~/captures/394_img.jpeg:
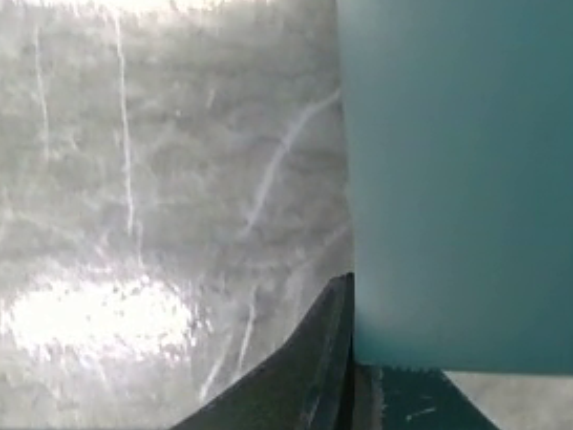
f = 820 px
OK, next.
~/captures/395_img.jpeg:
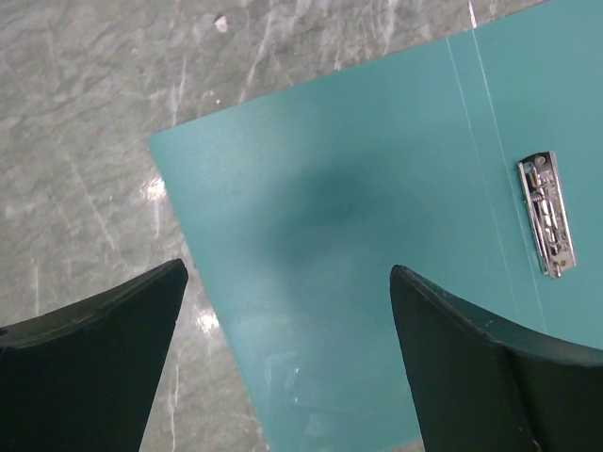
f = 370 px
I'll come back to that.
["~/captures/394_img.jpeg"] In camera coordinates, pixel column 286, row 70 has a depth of 25.0 centimeters.
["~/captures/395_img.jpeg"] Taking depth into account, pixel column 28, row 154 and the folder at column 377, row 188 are 25.8 centimeters apart.
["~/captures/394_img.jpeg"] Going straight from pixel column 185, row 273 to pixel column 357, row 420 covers 17.8 centimeters.
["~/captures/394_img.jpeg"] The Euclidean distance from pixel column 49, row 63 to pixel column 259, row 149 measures 6.5 centimeters.
